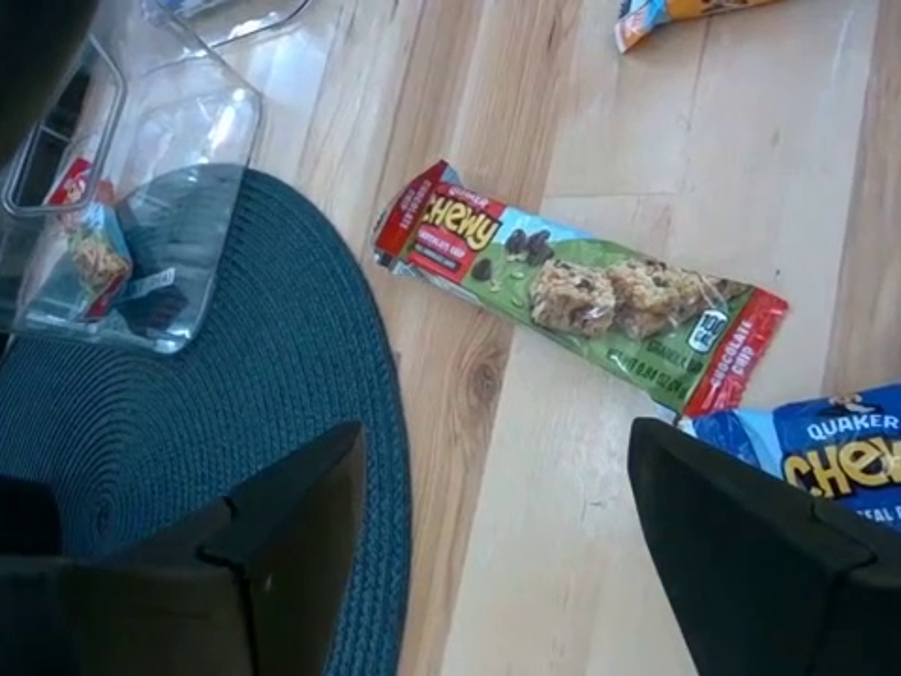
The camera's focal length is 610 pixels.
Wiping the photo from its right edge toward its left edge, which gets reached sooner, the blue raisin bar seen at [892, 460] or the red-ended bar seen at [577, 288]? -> the blue raisin bar
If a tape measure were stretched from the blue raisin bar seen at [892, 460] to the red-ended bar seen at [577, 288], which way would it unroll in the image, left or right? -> left
